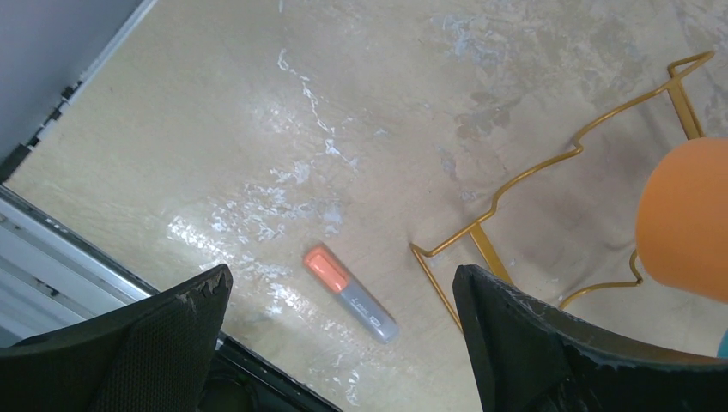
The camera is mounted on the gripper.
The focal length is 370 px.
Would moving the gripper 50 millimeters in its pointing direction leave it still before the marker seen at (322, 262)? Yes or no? yes
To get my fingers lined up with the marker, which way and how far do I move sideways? 35 millimeters to the left
